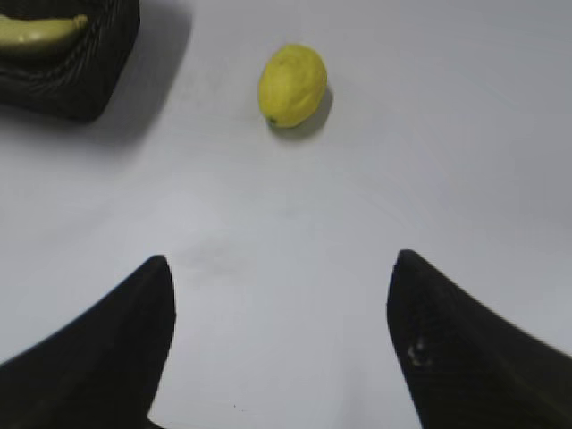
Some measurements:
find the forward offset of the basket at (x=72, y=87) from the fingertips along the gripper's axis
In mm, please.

260 mm

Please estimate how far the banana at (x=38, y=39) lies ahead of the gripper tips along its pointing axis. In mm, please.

352 mm

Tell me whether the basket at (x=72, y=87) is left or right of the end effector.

left

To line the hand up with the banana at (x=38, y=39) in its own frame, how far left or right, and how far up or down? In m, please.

left 0.226 m / up 0.037 m

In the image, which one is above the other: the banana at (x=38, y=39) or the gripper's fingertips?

the banana at (x=38, y=39)

